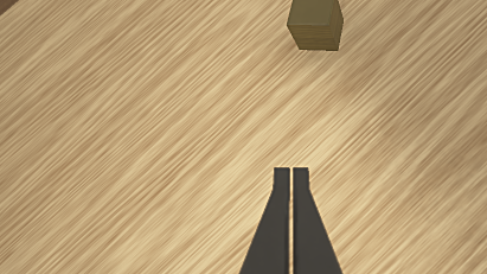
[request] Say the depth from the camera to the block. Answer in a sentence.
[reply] The block is at a depth of 0.267 m.
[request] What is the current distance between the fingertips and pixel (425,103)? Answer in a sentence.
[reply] From the end effector fingertips to pixel (425,103) it is 0.169 m.
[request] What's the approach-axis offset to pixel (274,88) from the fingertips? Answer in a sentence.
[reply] Measured along the approach axis, the fingertips are short of pixel (274,88) by 0.171 m.
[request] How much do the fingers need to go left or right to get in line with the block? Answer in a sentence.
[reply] Laterally, the block lies away from the gripper tips by 0.017 m to the right.
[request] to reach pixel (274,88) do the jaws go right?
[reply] no
